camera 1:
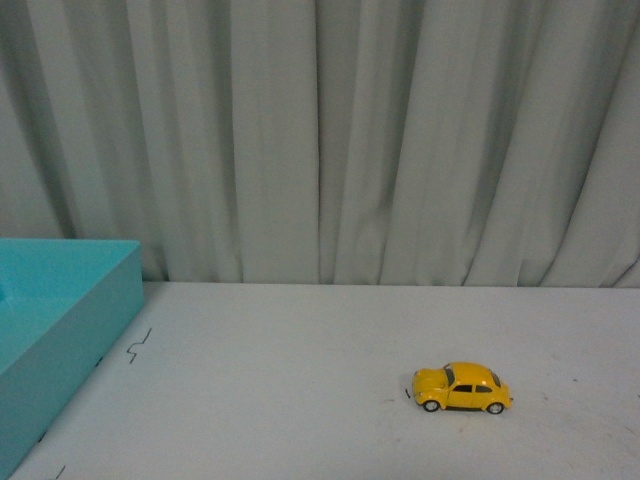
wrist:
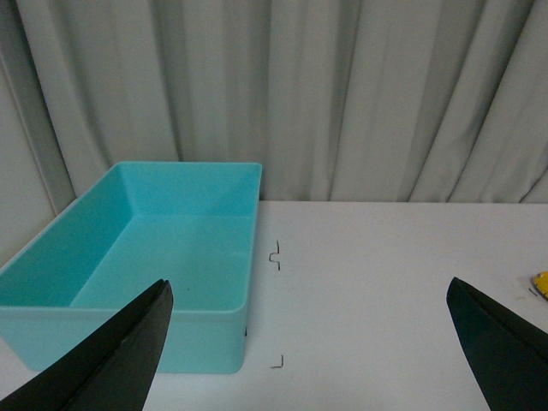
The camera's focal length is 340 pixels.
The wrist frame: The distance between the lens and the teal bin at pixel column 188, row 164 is 539 millimeters.
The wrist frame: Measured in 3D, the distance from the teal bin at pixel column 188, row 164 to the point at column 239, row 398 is 344 millimeters.
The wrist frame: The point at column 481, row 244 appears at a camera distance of 571 millimeters.
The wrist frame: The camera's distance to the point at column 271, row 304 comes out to 435 millimeters.
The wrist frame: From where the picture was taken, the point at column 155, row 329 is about 88 millimeters away.
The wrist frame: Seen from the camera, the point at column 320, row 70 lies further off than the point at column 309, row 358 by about 129 millimeters.
